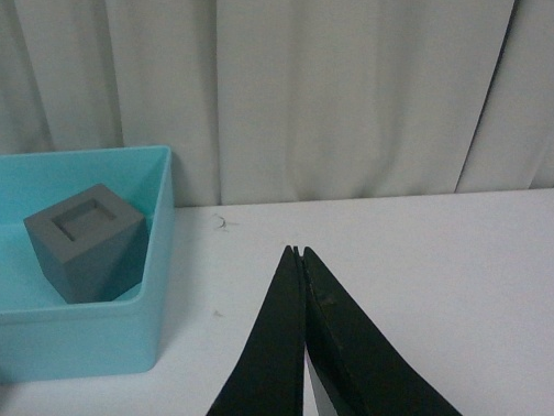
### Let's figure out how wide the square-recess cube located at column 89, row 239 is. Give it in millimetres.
119

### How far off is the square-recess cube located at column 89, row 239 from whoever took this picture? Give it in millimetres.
418

